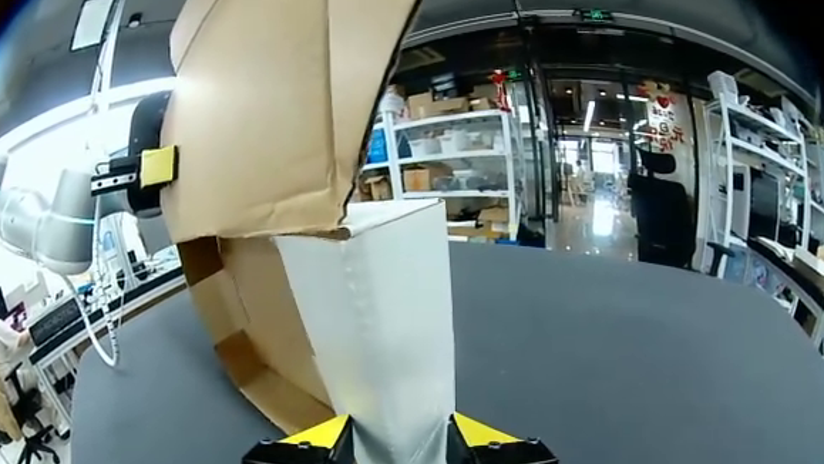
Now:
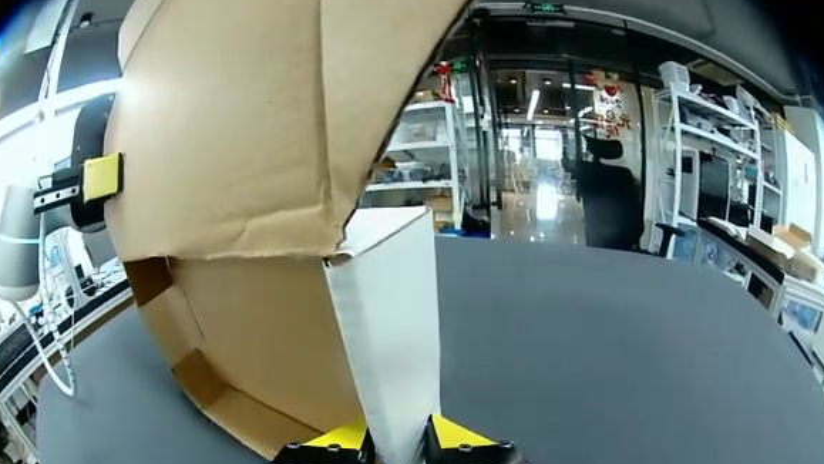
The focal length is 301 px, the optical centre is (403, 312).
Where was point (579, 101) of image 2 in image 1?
[635, 113]
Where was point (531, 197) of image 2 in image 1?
[587, 211]
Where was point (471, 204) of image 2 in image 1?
[527, 215]
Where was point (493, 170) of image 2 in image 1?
[549, 182]
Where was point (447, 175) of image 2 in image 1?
[504, 185]
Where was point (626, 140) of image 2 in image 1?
[680, 154]
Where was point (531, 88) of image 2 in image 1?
[587, 99]
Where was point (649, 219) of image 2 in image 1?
[701, 238]
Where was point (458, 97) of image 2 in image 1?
[515, 106]
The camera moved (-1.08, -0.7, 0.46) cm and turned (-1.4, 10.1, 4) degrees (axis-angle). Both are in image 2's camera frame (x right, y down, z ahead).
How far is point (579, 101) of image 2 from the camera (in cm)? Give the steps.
Match in image 1: (635, 113)
Lens distortion: too large to triangulate
Estimated depth ≈ 205.1 cm
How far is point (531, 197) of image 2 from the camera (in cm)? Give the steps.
Match in image 1: (587, 211)
Lens distortion: too large to triangulate
Estimated depth ≈ 373.8 cm
